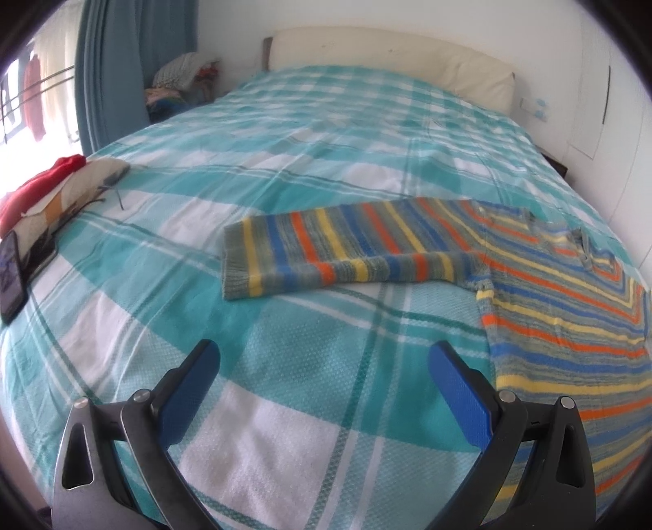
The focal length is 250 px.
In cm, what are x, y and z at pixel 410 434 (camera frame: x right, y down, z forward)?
(5.1, 9.5, 11.6)

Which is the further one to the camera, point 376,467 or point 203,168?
point 203,168

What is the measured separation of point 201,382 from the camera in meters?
0.083

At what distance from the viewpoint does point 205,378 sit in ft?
0.288

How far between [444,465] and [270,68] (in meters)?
1.988

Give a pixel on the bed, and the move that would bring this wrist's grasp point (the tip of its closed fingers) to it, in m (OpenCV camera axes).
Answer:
[326, 143], offset (0.007, -0.274, 0.305)

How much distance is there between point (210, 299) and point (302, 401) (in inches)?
4.00

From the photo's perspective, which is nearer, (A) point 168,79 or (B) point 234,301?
(B) point 234,301

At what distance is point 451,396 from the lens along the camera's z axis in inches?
3.10

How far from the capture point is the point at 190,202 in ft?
0.911

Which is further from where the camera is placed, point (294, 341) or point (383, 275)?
point (383, 275)

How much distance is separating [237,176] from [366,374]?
305 millimetres

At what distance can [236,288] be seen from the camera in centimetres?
17.8

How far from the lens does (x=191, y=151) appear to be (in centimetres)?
43.0

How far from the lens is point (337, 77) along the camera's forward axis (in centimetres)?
110.0

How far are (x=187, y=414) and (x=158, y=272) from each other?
16.6 cm

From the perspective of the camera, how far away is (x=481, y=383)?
6.9cm

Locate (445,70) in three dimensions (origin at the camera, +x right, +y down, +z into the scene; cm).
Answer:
(71.1, -116.2, 98.8)
